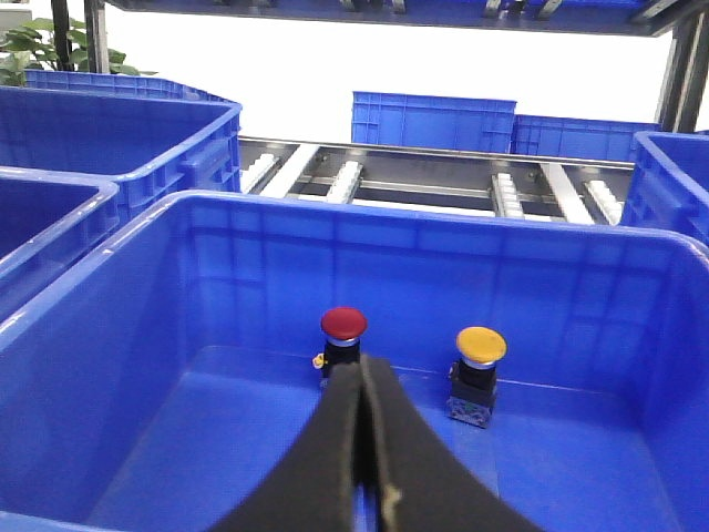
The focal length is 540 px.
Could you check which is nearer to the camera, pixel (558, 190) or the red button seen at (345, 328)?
the red button seen at (345, 328)
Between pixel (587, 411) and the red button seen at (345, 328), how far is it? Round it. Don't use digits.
twenty-two centimetres
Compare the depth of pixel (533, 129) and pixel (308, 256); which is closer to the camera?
pixel (308, 256)
